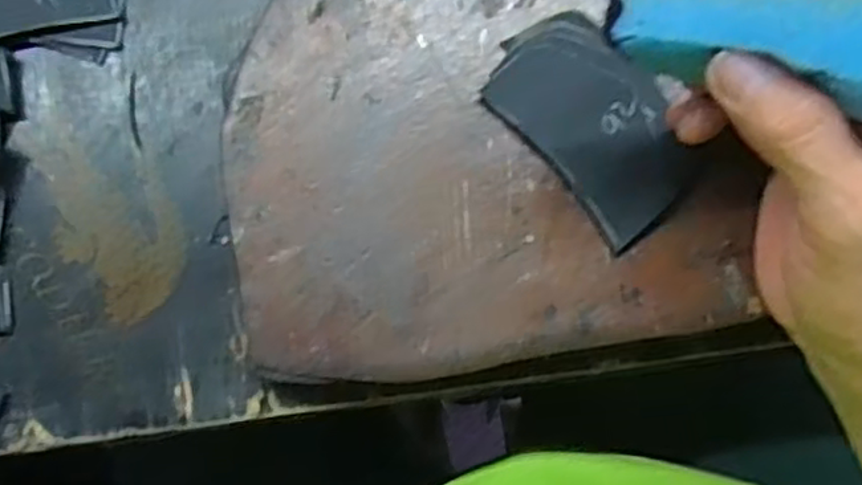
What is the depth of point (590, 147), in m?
0.300
